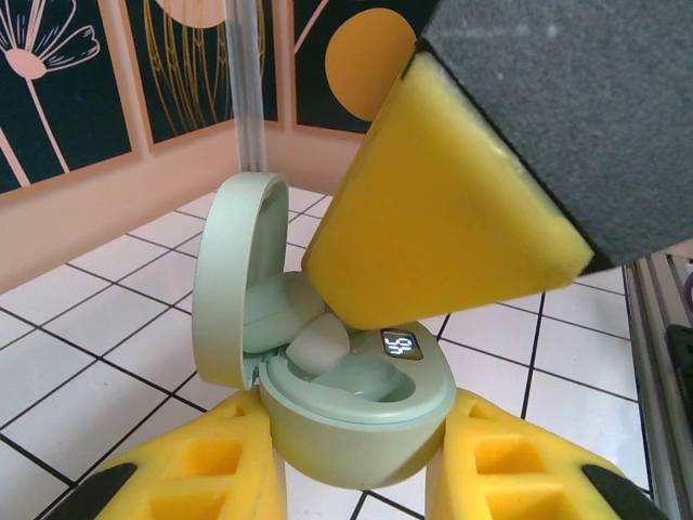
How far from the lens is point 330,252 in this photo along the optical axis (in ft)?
0.22

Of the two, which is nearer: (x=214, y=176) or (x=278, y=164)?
(x=214, y=176)

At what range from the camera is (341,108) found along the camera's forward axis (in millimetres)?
791

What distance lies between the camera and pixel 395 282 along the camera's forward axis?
63 mm

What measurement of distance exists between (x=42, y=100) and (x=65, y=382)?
35.4 cm

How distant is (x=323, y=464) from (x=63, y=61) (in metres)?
0.65

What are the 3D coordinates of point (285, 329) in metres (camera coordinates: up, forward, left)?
(-0.014, 0.087, 0.012)

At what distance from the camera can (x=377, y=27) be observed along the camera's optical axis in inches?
27.57

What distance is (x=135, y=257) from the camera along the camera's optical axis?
606 millimetres

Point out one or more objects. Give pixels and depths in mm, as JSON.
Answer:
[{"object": "lid", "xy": [230, 270], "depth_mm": 77}, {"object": "small display", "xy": [401, 345], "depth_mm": 99}, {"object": "mint charging case", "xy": [364, 429], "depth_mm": 74}]

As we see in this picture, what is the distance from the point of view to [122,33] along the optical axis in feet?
1.96

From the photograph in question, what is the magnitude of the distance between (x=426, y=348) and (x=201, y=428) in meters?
0.05

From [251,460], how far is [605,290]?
621 millimetres

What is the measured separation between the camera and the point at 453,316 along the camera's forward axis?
51.2cm

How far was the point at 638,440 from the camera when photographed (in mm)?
372

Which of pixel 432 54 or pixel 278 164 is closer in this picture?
pixel 432 54

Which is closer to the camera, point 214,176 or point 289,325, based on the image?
point 289,325

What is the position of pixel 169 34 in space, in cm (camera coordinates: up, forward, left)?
(35.8, 66.6, 27.5)
